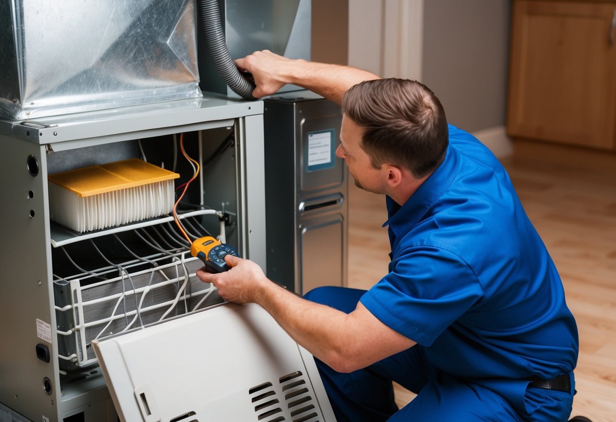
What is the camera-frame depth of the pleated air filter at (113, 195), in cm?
143.3
